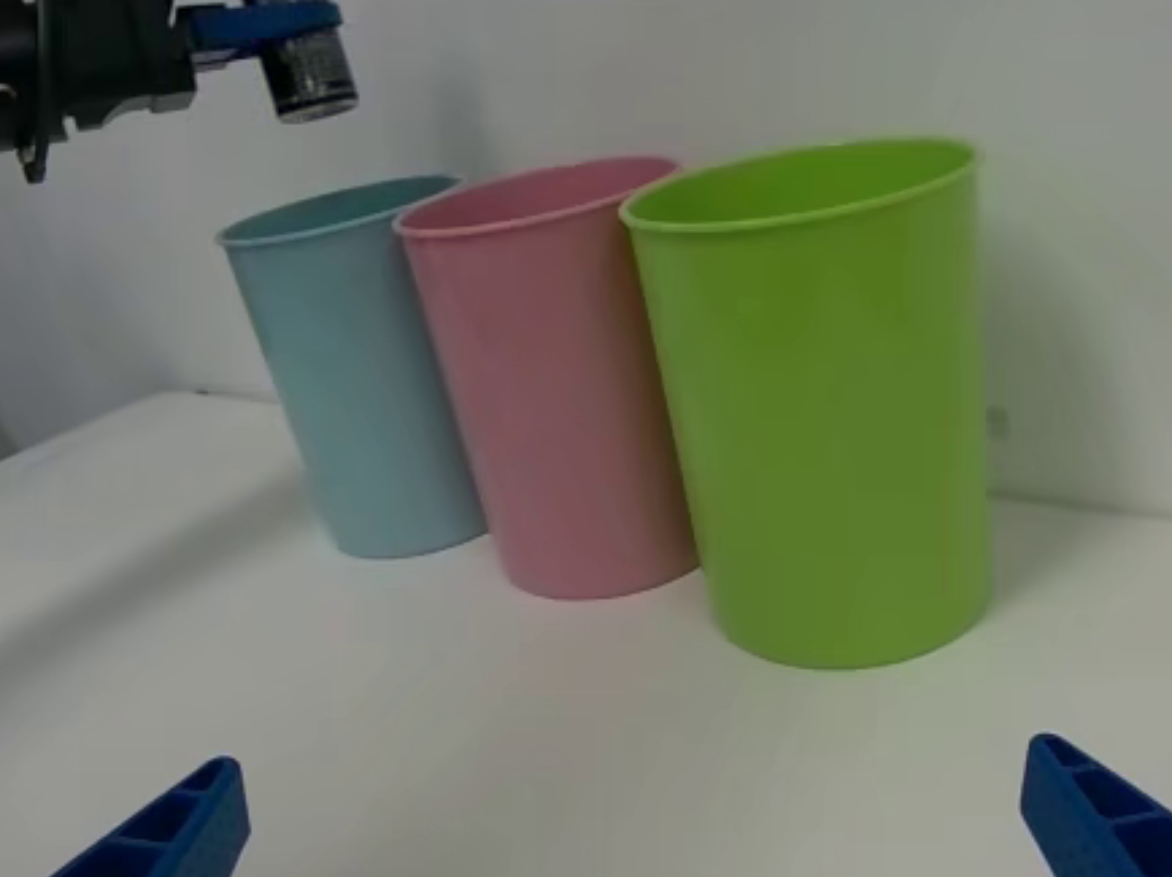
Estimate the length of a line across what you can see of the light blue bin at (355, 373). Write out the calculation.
True size ≈ 25.1 cm
Edge pixels: (335, 192), (369, 557)
Size in pixels = √((369 - 335)² + (557 - 192)²) = 367 px
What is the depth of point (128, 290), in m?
1.109
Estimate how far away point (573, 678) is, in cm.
53.7
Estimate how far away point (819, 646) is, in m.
0.495
